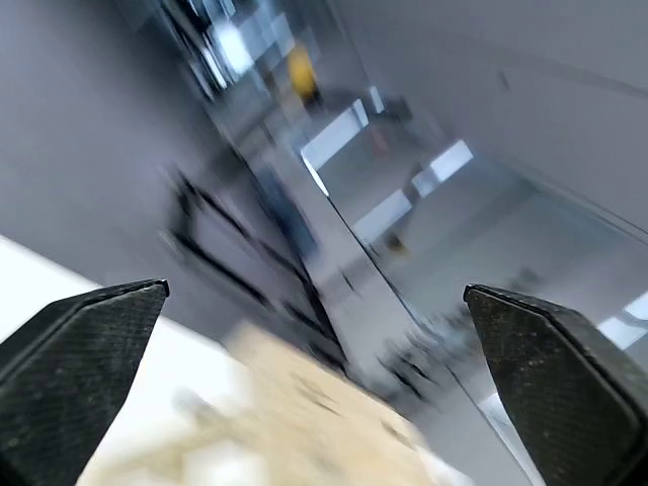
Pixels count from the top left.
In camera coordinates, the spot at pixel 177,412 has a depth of 401 mm.
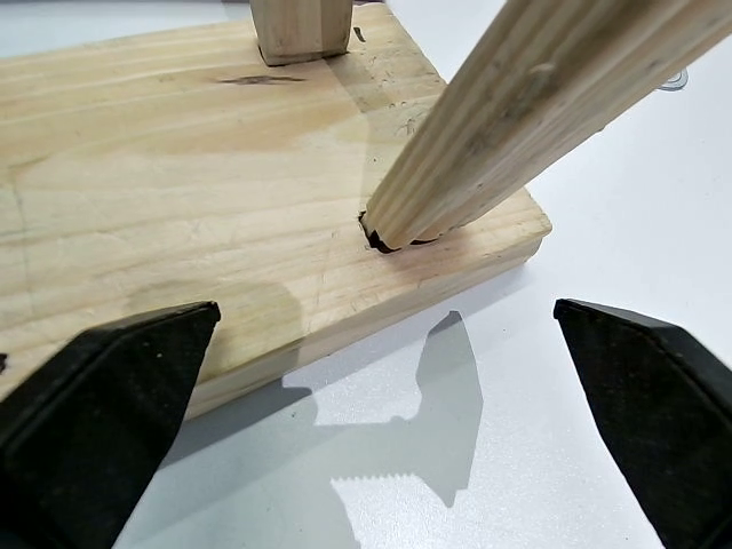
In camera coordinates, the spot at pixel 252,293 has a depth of 107 mm.
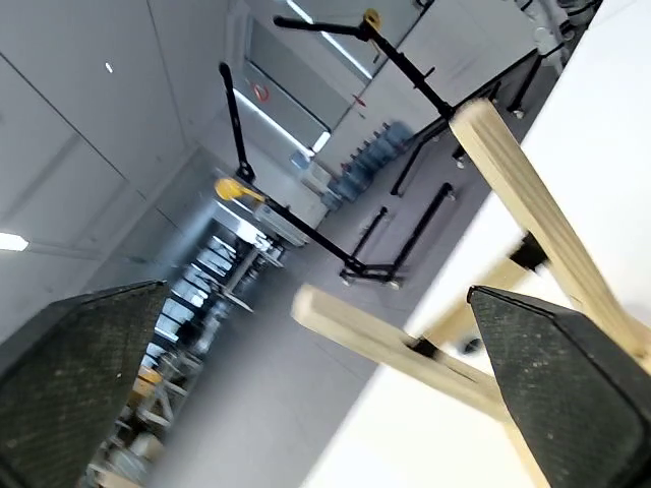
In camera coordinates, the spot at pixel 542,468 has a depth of 65 mm.
